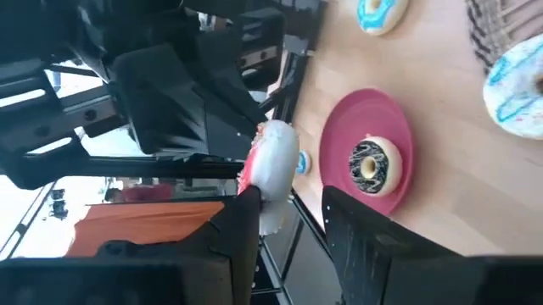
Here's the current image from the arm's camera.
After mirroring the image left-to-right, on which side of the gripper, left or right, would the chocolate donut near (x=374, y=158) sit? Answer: left
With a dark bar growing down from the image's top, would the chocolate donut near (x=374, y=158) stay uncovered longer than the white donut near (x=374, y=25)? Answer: yes
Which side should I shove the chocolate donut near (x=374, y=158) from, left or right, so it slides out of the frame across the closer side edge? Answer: left
